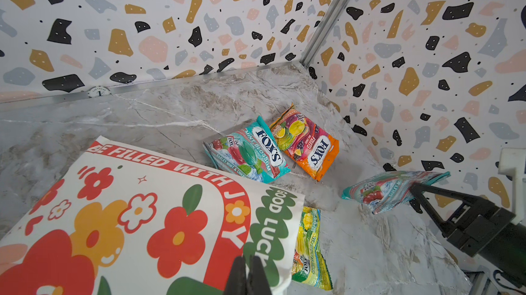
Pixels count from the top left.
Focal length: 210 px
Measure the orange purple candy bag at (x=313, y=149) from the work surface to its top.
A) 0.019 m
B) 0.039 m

B)

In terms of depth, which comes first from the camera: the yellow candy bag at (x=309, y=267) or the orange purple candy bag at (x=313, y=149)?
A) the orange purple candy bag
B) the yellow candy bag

B)

